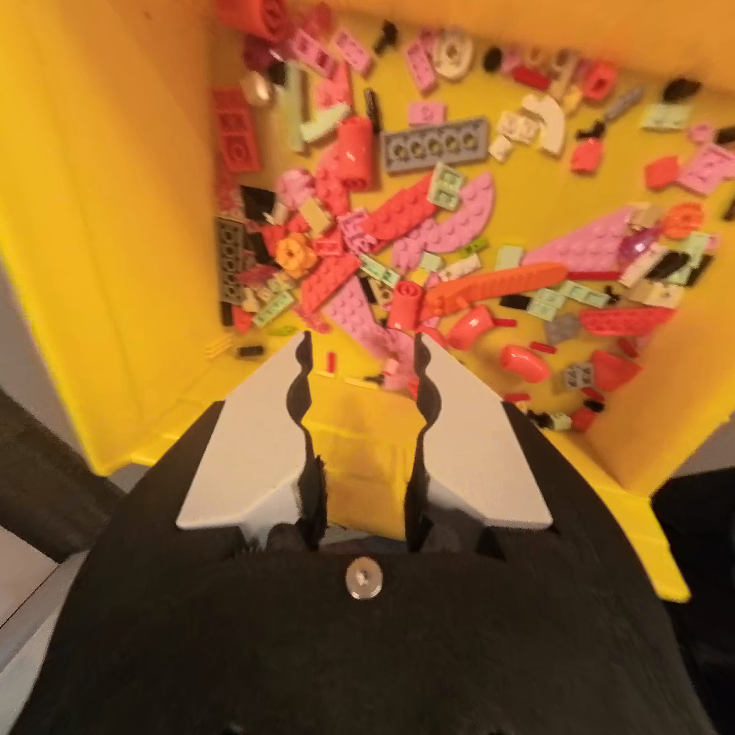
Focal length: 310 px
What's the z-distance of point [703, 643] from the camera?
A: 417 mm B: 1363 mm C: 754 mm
A
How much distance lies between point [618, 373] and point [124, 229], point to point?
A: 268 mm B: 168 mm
A
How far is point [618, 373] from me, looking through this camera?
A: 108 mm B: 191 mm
B
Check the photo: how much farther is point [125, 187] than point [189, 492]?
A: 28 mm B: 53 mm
B
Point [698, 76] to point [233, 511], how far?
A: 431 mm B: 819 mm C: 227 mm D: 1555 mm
C
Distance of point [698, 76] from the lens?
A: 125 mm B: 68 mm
A
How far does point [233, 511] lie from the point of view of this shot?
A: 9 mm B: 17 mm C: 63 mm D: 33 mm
C
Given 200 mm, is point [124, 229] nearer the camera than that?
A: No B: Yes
B
